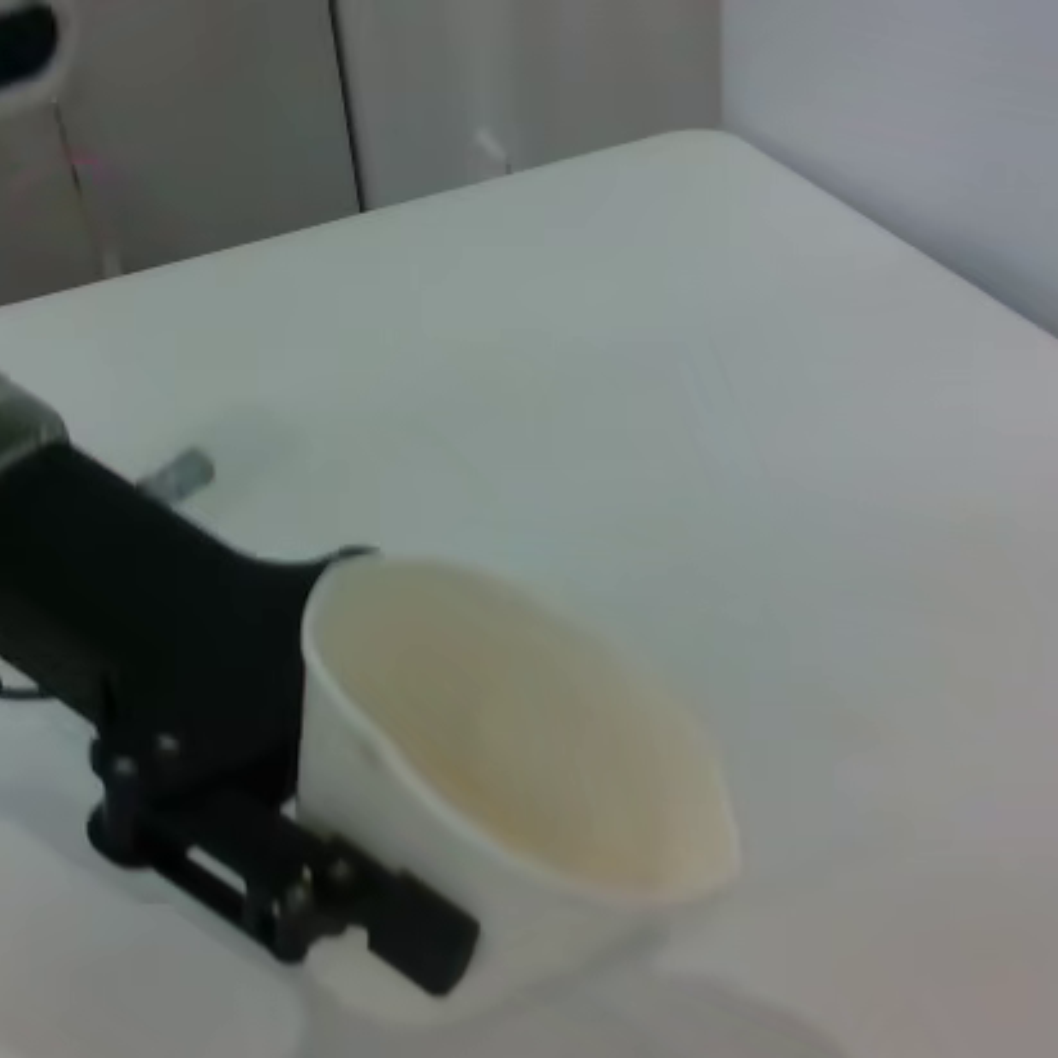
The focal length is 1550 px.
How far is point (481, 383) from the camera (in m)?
0.651
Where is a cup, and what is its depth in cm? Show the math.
Position in the image: (520, 771)
Endpoints: (301, 792), (728, 792)
Size in the image = 728 − 301 = 427 px
Real size ≈ 8.6 cm
Depth = focal length × real size ÷ size in the image = 1550 × 8.6 ÷ 427 = 31.2 cm
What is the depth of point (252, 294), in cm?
74.5
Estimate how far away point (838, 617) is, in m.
0.502
